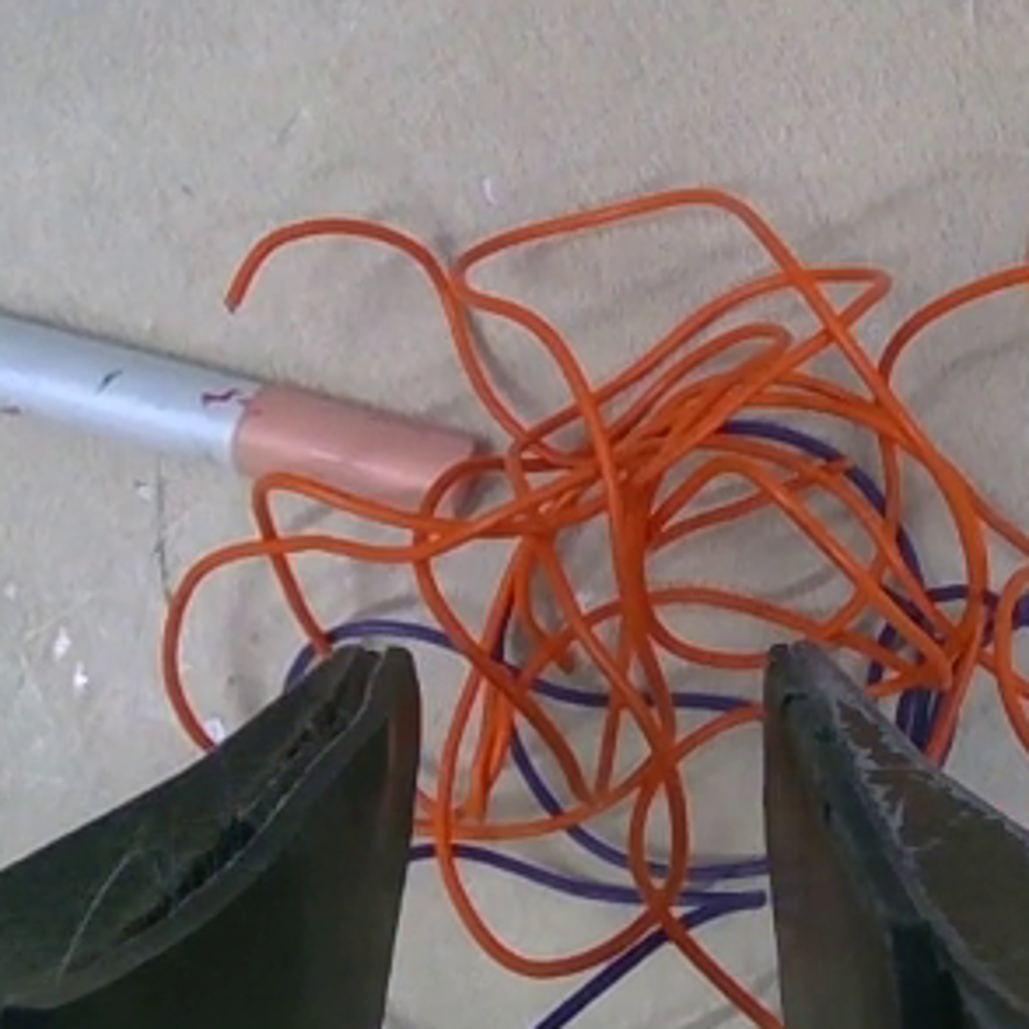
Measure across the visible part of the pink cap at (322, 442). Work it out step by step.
Actual size: about 2.8 cm
Endpoints: (240, 426), (450, 468)
Apparent size = sqrt((450 - 240)^2 + (468 - 426)^2) = 214 px
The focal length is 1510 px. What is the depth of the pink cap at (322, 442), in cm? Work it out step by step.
Distance = focal length * actual size / apparent size = 1510 * 2.8 / 214 = 19.8 cm
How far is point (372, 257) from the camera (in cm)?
20.8
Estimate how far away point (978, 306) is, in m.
0.206
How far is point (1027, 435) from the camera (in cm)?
20.6
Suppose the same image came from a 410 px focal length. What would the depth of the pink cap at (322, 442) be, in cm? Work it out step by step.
Distance = focal length * actual size / apparent size = 410 * 2.8 / 214 = 5.4 cm
